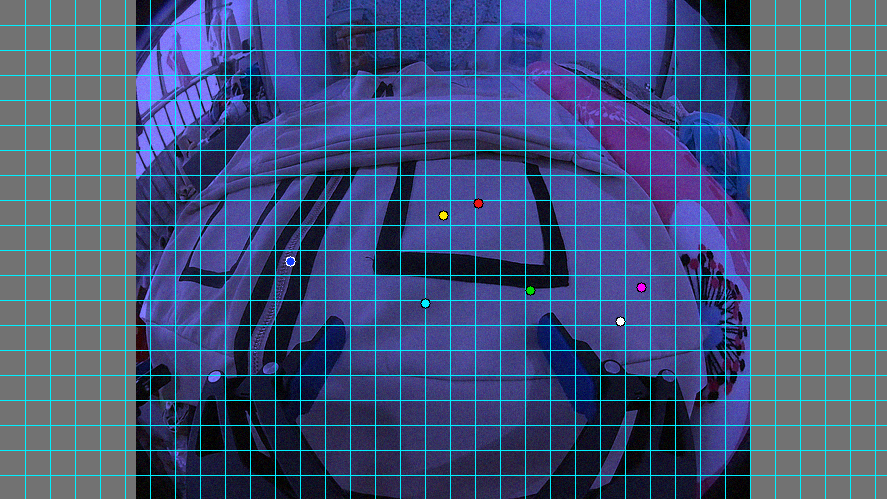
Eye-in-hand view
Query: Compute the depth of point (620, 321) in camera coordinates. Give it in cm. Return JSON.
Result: {"result_cm": 10.4}
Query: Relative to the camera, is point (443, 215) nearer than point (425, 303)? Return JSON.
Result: {"result": false}
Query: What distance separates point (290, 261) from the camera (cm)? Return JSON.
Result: {"result_cm": 13.7}
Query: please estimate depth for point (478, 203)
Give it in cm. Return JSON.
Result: {"result_cm": 16.7}
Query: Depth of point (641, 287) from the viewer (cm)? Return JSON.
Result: {"result_cm": 11.4}
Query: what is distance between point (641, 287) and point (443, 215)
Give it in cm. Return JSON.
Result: {"result_cm": 14.7}
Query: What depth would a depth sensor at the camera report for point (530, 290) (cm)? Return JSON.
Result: {"result_cm": 12.5}
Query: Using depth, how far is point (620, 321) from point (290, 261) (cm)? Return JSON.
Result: {"result_cm": 21.2}
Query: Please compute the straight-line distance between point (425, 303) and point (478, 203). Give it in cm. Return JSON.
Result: {"result_cm": 8.4}
